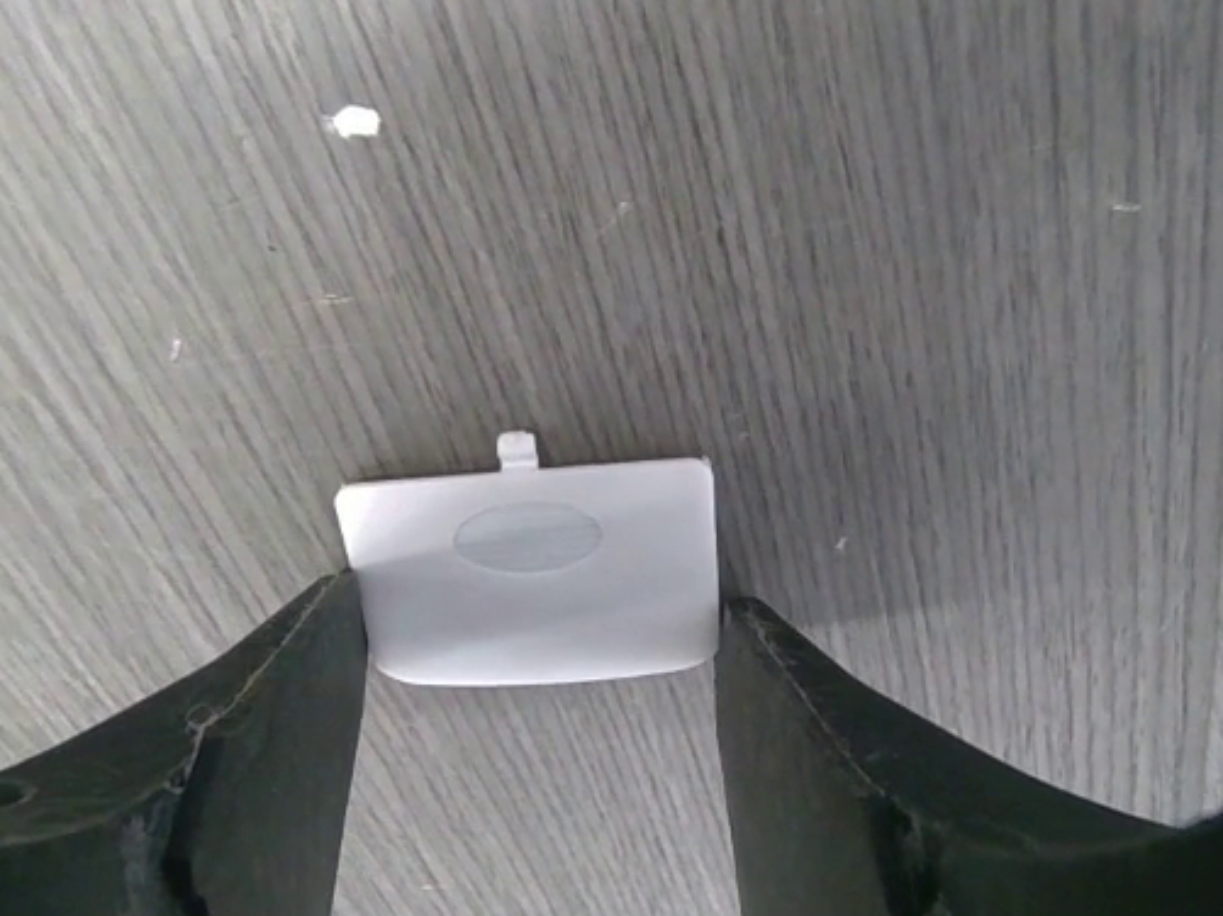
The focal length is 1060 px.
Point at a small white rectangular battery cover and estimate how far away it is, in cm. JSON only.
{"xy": [537, 571], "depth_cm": 14.1}
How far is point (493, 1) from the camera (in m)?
0.105
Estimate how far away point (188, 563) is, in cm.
15.1
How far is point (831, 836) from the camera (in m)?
0.086
